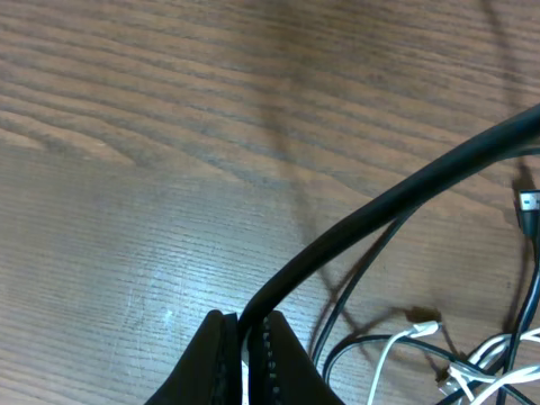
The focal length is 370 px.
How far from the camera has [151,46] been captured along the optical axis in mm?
225

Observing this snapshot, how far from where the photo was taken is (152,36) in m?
0.22

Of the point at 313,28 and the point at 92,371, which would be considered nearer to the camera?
the point at 313,28

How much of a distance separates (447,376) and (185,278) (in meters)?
0.19

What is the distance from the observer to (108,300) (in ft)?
0.80

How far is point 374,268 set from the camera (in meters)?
0.24

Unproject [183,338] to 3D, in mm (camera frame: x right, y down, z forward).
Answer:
(-60, 94, 249)

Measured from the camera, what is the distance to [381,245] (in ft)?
0.80

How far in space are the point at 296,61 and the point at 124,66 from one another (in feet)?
0.36

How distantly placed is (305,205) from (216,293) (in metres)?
0.08

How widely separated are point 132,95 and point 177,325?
0.16m

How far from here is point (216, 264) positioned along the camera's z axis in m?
0.24

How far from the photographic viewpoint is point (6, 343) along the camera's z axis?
0.25 metres

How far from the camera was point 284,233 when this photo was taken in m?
0.24

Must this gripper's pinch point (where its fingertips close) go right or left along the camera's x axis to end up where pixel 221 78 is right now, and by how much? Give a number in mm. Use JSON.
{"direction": "left", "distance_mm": 24}

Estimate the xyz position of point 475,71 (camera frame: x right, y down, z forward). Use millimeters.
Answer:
(126, -81, 231)

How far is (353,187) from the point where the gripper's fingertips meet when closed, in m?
0.16

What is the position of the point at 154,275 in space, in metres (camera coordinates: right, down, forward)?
(-0.078, 0.049, 0.243)

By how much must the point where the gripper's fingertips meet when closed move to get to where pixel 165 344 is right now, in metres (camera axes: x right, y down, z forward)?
(-0.065, 0.065, 0.154)

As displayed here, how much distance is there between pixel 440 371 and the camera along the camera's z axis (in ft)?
0.84

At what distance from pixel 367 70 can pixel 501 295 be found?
17.1 cm

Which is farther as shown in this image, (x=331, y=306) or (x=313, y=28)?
(x=331, y=306)

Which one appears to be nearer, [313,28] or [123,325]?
[313,28]

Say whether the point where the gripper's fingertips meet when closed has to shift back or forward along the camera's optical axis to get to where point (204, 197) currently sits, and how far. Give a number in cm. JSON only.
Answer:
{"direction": "forward", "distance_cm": 14.2}

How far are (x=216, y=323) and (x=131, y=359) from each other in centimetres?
20.6
